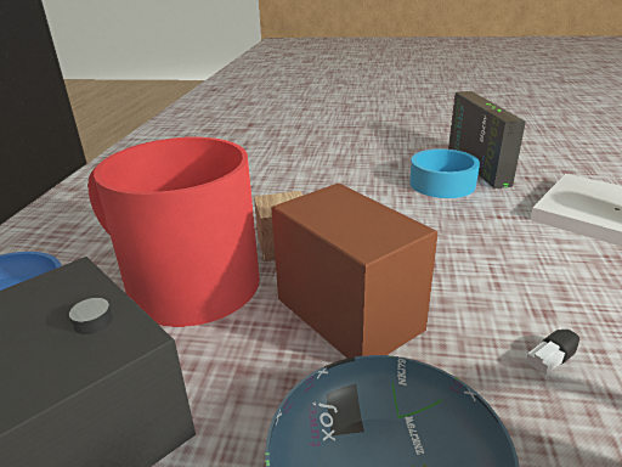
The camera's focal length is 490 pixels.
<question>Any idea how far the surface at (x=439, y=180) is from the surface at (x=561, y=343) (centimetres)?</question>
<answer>20.1 cm</answer>
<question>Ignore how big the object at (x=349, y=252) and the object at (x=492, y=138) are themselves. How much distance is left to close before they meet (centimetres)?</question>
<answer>19.3 cm</answer>
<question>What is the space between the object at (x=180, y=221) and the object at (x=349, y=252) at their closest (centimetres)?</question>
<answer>1.7 cm</answer>
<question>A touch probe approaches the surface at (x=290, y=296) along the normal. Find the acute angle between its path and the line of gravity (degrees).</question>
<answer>90°</answer>
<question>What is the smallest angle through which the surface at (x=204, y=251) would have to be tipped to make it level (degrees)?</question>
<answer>90°</answer>
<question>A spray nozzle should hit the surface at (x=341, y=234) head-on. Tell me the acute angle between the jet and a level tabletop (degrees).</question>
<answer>90°</answer>
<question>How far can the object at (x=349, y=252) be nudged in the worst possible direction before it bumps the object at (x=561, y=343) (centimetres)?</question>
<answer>5.4 cm</answer>
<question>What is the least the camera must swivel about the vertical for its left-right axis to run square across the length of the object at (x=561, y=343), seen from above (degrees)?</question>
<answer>55°</answer>
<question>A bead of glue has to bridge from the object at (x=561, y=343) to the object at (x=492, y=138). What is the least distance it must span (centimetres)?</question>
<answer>20.1 cm</answer>
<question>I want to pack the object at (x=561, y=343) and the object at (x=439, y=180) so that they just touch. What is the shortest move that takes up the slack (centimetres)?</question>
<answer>18.3 cm</answer>
